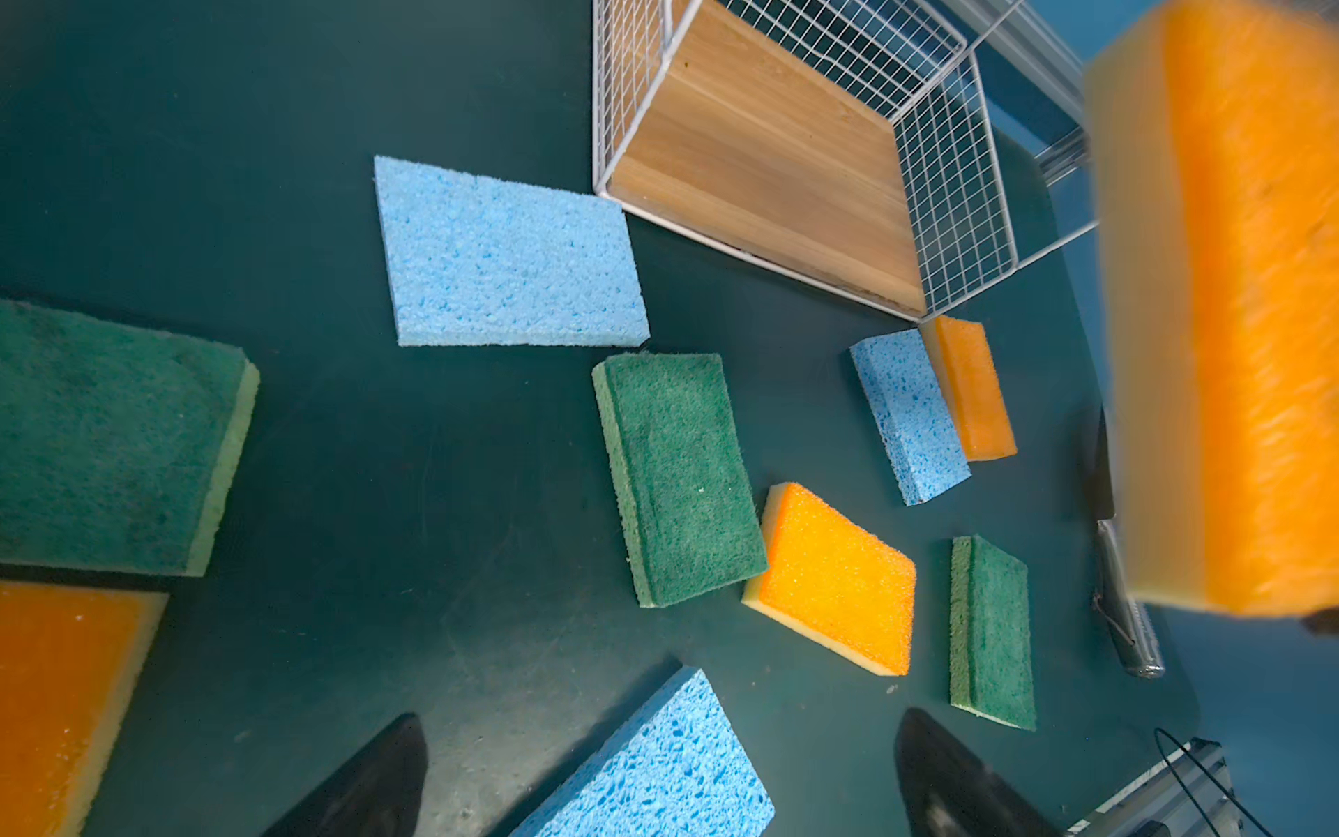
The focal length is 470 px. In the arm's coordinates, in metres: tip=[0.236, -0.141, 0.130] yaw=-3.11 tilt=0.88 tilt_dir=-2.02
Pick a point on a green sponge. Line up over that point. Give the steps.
Green sponge: pixel (662, 396)
Going straight down, the gripper lands at: (523, 647)
Offset right in the image ~ 0.053 m
Offset up in the image ~ 0.105 m
Image right, in the arm's axes = (cos(yaw), sin(yaw)) = (cos(-3.11), sin(-3.11)) = (-1.000, -0.032)
Image up, in the arm's axes = (-sin(yaw), cos(yaw)) = (0.032, -1.000)
Move = offset right * image right + offset up * image up = 0.053 * (-1.000, -0.032) + 0.105 * (0.032, -1.000) = (-0.050, -0.107) m
Goal = tip + move = (0.236, -0.141) + (-0.050, -0.107) = (0.186, -0.248) m
Distance to move = sqrt((-0.050)**2 + (-0.107)**2) = 0.118 m
Already lined up (within 0.02 m)? 0.118 >= 0.02, so no
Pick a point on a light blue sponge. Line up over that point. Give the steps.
Light blue sponge: pixel (918, 431)
Going straight down, the gripper lands at: (523, 647)
Offset right in the image ~ 0.272 m
Offset up in the image ~ 0.122 m
Image right, in the arm's axes = (cos(yaw), sin(yaw)) = (cos(-3.11), sin(-3.11)) = (-1.000, -0.032)
Image up, in the arm's axes = (-sin(yaw), cos(yaw)) = (0.032, -1.000)
Move = offset right * image right + offset up * image up = 0.272 * (-1.000, -0.032) + 0.122 * (0.032, -1.000) = (-0.268, -0.131) m
Goal = tip + move = (0.236, -0.141) + (-0.268, -0.131) = (-0.032, -0.272) m
Distance to move = sqrt((-0.268)**2 + (-0.131)**2) = 0.298 m
Already lined up (within 0.02 m)? 0.298 >= 0.02, so no
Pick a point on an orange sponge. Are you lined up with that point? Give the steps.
Orange sponge: pixel (834, 588)
Going straight down, the gripper lands at: (523, 647)
Offset right in the image ~ 0.166 m
Offset up in the image ~ 0.021 m
Image right, in the arm's axes = (cos(yaw), sin(yaw)) = (cos(-3.11), sin(-3.11)) = (-1.000, -0.032)
Image up, in the arm's axes = (-sin(yaw), cos(yaw)) = (0.032, -1.000)
Move = offset right * image right + offset up * image up = 0.166 * (-1.000, -0.032) + 0.021 * (0.032, -1.000) = (-0.165, -0.026) m
Goal = tip + move = (0.236, -0.141) + (-0.165, -0.026) = (0.071, -0.167) m
Distance to move = sqrt((-0.165)**2 + (-0.026)**2) = 0.167 m
Lined up (within 0.02 m)? 0.167 >= 0.02, so no
